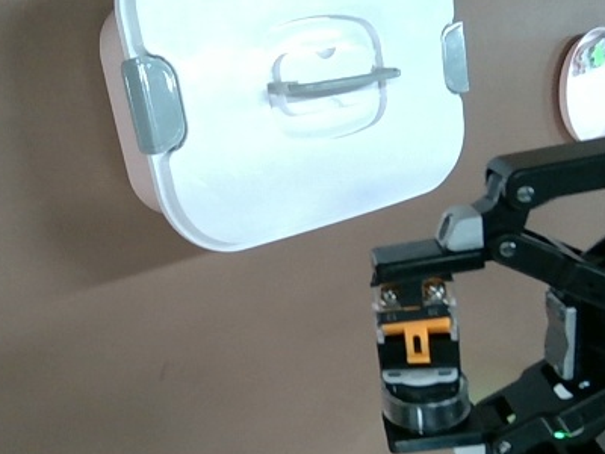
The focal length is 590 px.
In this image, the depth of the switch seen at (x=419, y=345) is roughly 23.3 centimeters.
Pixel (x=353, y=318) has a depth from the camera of 73.6 centimeters.
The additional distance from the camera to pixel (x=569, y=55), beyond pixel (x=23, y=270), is 42.5 centimeters.
